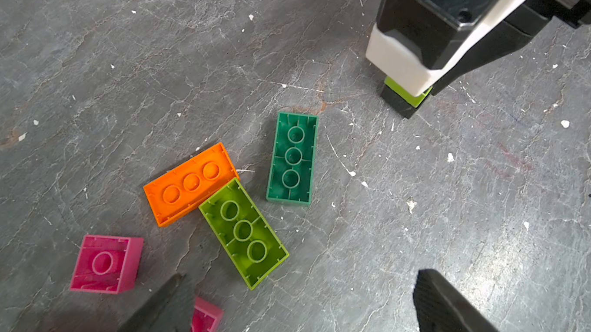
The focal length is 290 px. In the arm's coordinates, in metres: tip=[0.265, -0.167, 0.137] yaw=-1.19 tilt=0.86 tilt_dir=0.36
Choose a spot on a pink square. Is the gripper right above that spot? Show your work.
Pink square: at (106, 263)
Where the gripper would land: (301, 273)
Offset right in the picture ~ -0.132 m
Offset up in the picture ~ 0.007 m
Picture right, in the arm's axes = (cos(yaw), sin(yaw)) = (cos(-1.19), sin(-1.19)) = (0.372, -0.928)
Picture up, in the arm's axes = (-sin(yaw), cos(yaw)) = (0.928, 0.372)
Move = offset right * picture right + offset up * picture up = -0.132 * (0.372, -0.928) + 0.007 * (0.928, 0.372) = (-0.043, 0.125) m
Target = tip + move = (0.265, -0.167) + (-0.043, 0.125) = (0.222, -0.042) m
Length of the move = sqrt((-0.043)**2 + 0.125**2) = 0.132 m
Lined up (within 0.02 m)? 0.132 >= 0.02, so no
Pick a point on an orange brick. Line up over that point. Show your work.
Orange brick: at (189, 185)
Where the gripper would land: (301, 273)
Offset right in the picture ~ -0.085 m
Offset up in the picture ~ 0.058 m
Picture right, in the arm's axes = (cos(yaw), sin(yaw)) = (cos(-1.19), sin(-1.19)) = (0.372, -0.928)
Picture up, in the arm's axes = (-sin(yaw), cos(yaw)) = (0.928, 0.372)
Move = offset right * picture right + offset up * picture up = -0.085 * (0.372, -0.928) + 0.058 * (0.928, 0.372) = (0.022, 0.100) m
Target = tip + move = (0.265, -0.167) + (0.022, 0.100) = (0.287, -0.067) m
Length of the move = sqrt(0.022**2 + 0.100**2) = 0.102 m
Lined up before moving (within 0.02 m)? 0.102 >= 0.02, so no
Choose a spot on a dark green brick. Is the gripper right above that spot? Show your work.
Dark green brick: at (291, 157)
Where the gripper would land: (301, 273)
Offset right in the picture ~ -0.007 m
Offset up in the picture ~ 0.076 m
Picture right, in the arm's axes = (cos(yaw), sin(yaw)) = (cos(-1.19), sin(-1.19)) = (0.372, -0.928)
Picture up, in the arm's axes = (-sin(yaw), cos(yaw)) = (0.928, 0.372)
Move = offset right * picture right + offset up * picture up = -0.007 * (0.372, -0.928) + 0.076 * (0.928, 0.372) = (0.068, 0.035) m
Target = tip + move = (0.265, -0.167) + (0.068, 0.035) = (0.333, -0.132) m
Length of the move = sqrt(0.068**2 + 0.035**2) = 0.076 m
Lined up (within 0.02 m)? 0.076 >= 0.02, so no
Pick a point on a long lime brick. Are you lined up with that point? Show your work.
Long lime brick: at (242, 231)
Where the gripper would land: (301, 273)
Offset right in the picture ~ -0.041 m
Offset up in the picture ~ 0.026 m
Picture right, in the arm's axes = (cos(yaw), sin(yaw)) = (cos(-1.19), sin(-1.19)) = (0.372, -0.928)
Picture up, in the arm's axes = (-sin(yaw), cos(yaw)) = (0.928, 0.372)
Move = offset right * picture right + offset up * picture up = -0.041 * (0.372, -0.928) + 0.026 * (0.928, 0.372) = (0.009, 0.048) m
Target = tip + move = (0.265, -0.167) + (0.009, 0.048) = (0.274, -0.119) m
Length of the move = sqrt(0.009**2 + 0.048**2) = 0.049 m
Lined up (within 0.02 m)? 0.049 >= 0.02, so no
